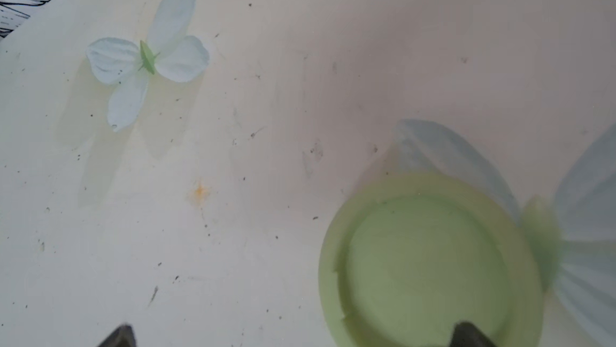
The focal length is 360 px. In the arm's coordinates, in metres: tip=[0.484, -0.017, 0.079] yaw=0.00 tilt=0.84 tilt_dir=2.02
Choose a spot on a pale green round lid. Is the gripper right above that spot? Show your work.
Pale green round lid: pixel (426, 284)
Where the gripper would land: (358, 306)
Gap right in the image ≈ 0.027 m
Gap up in the image ≈ 0.009 m
Image right, in the arm's axes = (cos(yaw), sin(yaw)) = (cos(0.00), sin(0.00)) = (1.000, 0.000)
Image up, in the arm's axes = (-sin(yaw), cos(yaw)) = (0.000, 1.000)
Move = gap right × image right + gap up × image up = 0.027 × (1.000, 0.000) + 0.009 × (0.000, 1.000) = (0.027, 0.009) m
New position = tip + move = (0.484, -0.017) + (0.027, 0.009) = (0.511, -0.008) m
Length of the move = √(0.027² + 0.009²) = 0.028 m
Lined up (within 0.02 m)? 0.028 ≥ 0.02, so no
